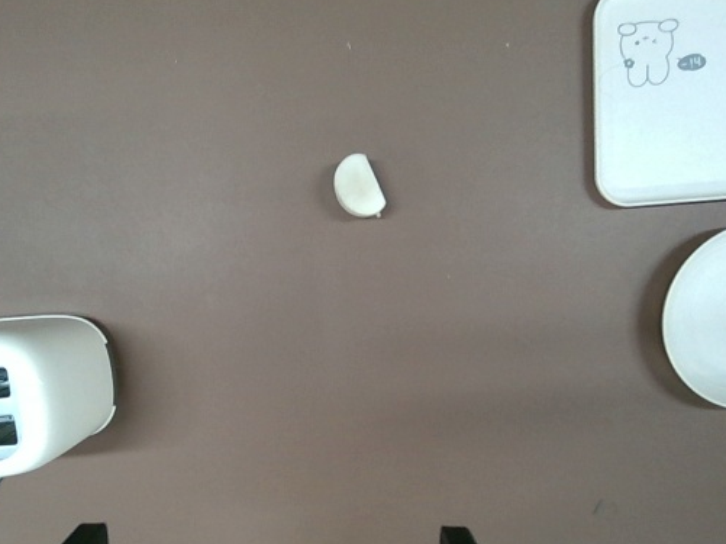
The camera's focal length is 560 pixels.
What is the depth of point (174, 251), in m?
0.613
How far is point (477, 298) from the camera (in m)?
0.613
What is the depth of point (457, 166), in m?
0.596
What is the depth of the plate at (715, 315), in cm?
60.4
